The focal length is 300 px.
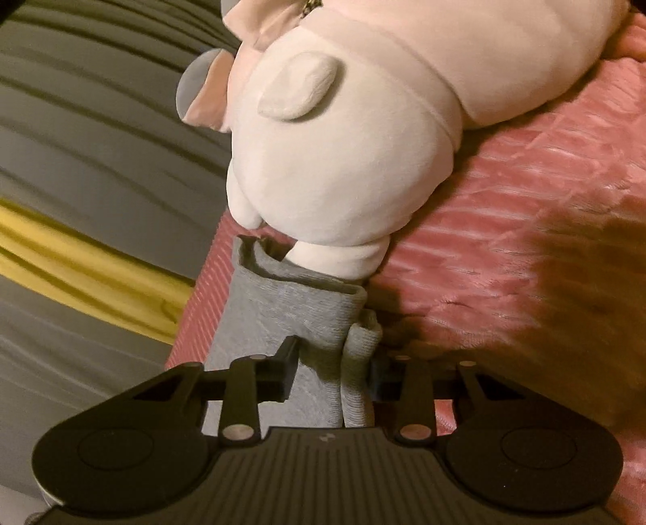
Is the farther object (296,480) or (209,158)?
(209,158)

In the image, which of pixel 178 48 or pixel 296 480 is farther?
pixel 178 48

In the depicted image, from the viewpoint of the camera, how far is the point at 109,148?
925 millimetres

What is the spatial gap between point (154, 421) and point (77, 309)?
1.421m

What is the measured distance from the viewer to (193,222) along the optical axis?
1.191 metres

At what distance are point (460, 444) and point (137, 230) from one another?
4.301 ft

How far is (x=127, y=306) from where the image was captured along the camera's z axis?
112.0 centimetres

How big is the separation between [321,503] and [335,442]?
0.016 meters

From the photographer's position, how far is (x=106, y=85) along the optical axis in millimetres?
861

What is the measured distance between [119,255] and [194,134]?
0.612 meters

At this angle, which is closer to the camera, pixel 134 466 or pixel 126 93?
pixel 134 466

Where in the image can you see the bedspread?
(504, 250)

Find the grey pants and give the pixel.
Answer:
[291, 306]

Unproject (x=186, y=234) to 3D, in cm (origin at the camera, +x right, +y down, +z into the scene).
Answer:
(-59.9, -18.0, 118.5)

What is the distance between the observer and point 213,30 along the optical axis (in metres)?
1.015

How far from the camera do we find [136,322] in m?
1.165

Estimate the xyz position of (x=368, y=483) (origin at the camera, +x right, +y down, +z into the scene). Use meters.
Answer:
(0.007, 0.037, 0.044)

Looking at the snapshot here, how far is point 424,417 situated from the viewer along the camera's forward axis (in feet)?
0.206

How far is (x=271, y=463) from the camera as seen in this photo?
0.160ft
